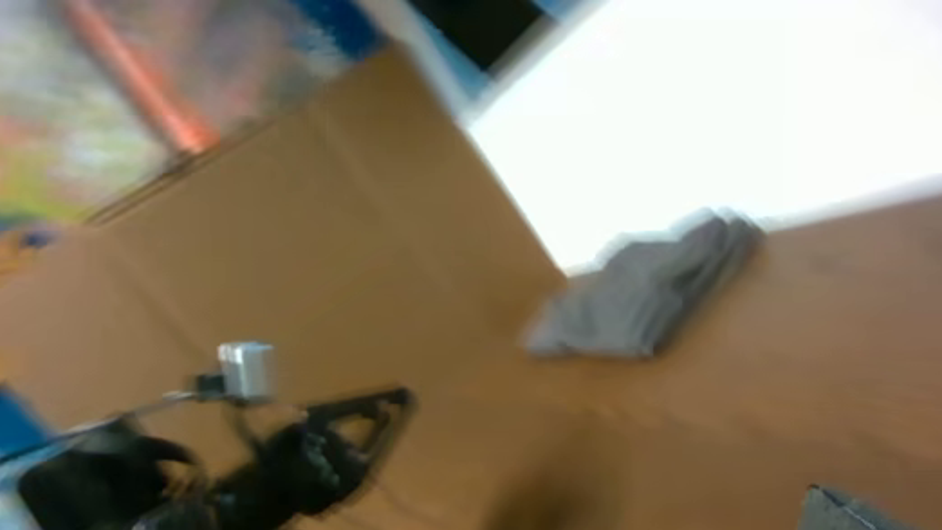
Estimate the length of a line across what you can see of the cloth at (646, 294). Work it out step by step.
Actual size ~ 27.7 cm
Endpoints: (567, 354), (746, 220)
Size in pixels = sqrt((746 - 567)**2 + (354 - 220)**2) = 224 px
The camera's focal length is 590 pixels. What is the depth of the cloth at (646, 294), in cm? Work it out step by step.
Distance = focal length * actual size / size in pixels = 590 * 27.7 / 224 = 73.0 cm
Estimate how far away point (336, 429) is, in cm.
38.8
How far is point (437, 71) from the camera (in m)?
1.016
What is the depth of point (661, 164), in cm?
78.0
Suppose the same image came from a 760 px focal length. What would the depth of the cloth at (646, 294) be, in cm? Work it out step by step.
Distance = focal length * actual size / size in pixels = 760 * 27.7 / 224 = 94.0 cm
